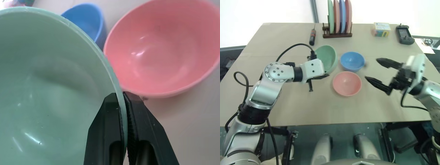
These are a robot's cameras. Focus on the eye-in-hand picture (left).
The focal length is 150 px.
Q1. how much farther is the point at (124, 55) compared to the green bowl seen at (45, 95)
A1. approx. 3.7 inches

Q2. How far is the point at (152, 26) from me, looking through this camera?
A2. approx. 8.5 inches

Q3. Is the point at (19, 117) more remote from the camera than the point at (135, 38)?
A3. no

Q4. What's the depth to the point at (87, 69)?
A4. approx. 4.1 inches

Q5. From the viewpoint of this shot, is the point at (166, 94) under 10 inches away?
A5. yes

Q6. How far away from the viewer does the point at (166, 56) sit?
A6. approx. 8.3 inches

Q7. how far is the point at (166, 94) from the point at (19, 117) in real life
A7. approx. 5.5 inches

